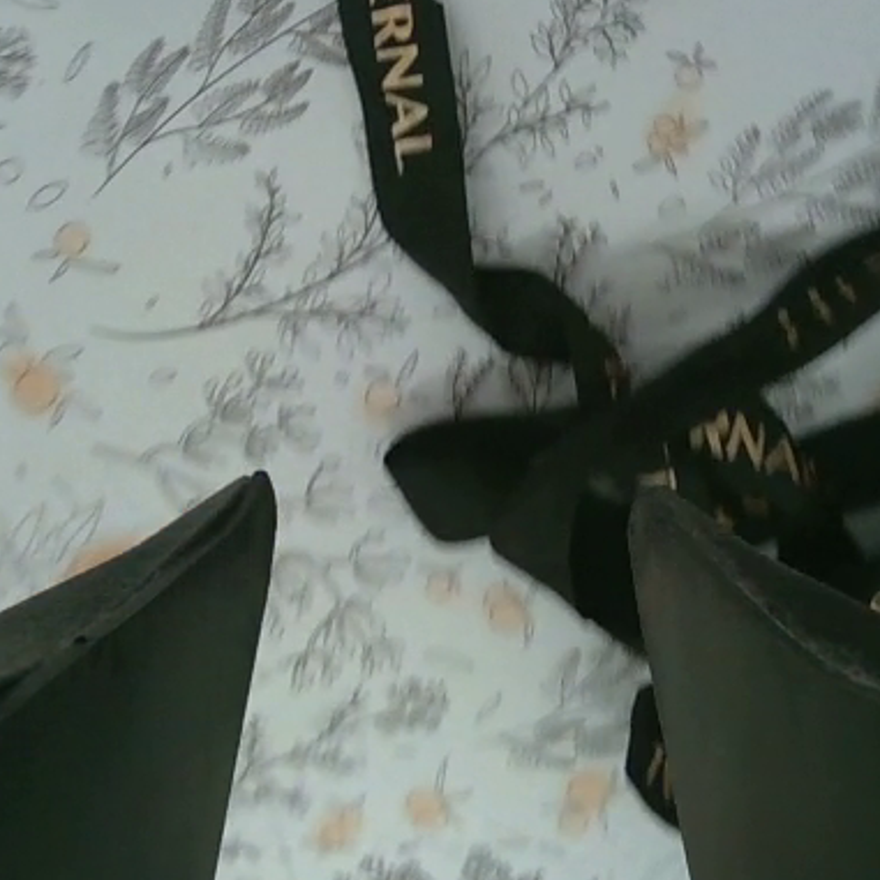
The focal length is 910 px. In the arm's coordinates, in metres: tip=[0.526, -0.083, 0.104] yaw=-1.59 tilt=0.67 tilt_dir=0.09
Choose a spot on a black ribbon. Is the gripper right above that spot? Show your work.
Black ribbon: pixel (543, 486)
Spot straight below the gripper: (482, 389)
Error right in the image ~ 0.016 m
Error up in the image ~ -0.018 m
Image right, in the arm's axes = (cos(yaw), sin(yaw)) = (cos(-1.59), sin(-1.59)) = (-0.019, -1.000)
Image up, in the arm's axes = (-sin(yaw), cos(yaw)) = (1.000, -0.019)
Move = error right * image right + error up * image up = 0.016 * (-0.019, -1.000) + (-0.018) * (1.000, -0.019) = (-0.018, -0.016) m
Goal = tip + move = (0.526, -0.083) + (-0.018, -0.016) = (0.508, -0.099) m
Length of the move = sqrt((-0.018)**2 + (-0.016)**2) = 0.024 m
Lined up (within 0.02 m)? 0.024 >= 0.02, so no
